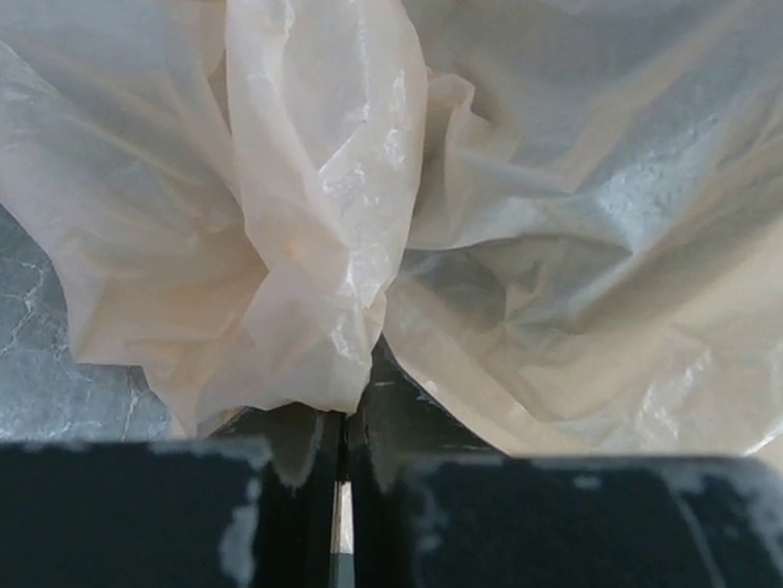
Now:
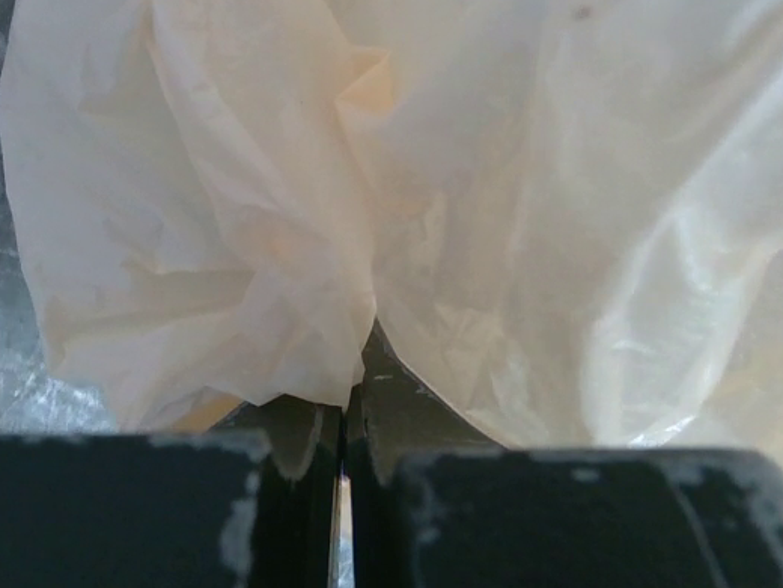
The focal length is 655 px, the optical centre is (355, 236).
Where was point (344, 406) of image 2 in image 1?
on the gripper
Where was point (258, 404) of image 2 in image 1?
on the gripper
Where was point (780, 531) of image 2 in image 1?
on the gripper
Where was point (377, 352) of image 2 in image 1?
on the gripper
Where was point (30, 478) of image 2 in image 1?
on the gripper
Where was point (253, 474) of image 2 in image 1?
on the gripper
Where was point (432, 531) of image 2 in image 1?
on the gripper
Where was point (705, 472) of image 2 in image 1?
on the gripper
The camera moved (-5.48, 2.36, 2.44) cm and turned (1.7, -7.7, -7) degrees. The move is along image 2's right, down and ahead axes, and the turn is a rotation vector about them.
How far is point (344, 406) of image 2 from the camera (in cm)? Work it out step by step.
Match in image 1: it moves with the camera, so can't triangulate
Depth by eye: about 8.9 cm
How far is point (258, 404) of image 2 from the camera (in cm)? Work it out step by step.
Match in image 1: it moves with the camera, so can't triangulate
Depth by eye: about 8.8 cm
